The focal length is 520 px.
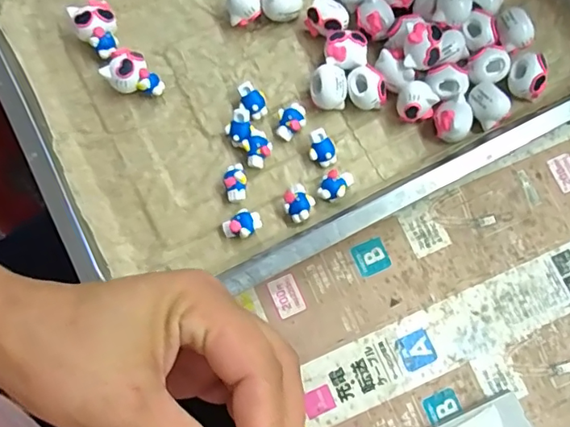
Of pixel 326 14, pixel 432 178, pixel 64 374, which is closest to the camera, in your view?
pixel 64 374

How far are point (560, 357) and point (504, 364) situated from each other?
1.33 inches

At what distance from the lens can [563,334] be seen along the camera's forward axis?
29.2 cm

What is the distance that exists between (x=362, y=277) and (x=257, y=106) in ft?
0.396

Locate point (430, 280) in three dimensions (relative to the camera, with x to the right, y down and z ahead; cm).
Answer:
(8.7, 4.0, 30.2)

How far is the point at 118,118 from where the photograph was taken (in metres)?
0.328

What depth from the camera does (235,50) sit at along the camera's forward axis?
0.340 m

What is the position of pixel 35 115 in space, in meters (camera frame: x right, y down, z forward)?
(-0.147, -0.057, 0.317)

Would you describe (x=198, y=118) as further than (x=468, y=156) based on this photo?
Yes

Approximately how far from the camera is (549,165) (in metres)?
0.318

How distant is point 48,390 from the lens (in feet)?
0.595

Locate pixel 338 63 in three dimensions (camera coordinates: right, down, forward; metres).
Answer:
(0.033, -0.091, 0.319)

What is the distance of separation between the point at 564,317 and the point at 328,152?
0.557 feet

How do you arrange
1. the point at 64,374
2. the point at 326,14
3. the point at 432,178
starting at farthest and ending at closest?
the point at 326,14
the point at 432,178
the point at 64,374

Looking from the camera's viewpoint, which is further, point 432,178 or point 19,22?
point 19,22

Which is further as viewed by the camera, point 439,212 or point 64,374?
point 439,212

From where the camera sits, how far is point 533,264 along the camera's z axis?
30.2cm

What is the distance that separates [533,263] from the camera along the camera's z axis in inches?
11.91

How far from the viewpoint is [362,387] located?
0.285m

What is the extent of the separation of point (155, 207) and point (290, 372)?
0.496ft

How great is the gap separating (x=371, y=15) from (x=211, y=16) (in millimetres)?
105

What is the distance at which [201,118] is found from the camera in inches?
13.00

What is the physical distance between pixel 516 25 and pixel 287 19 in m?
0.141
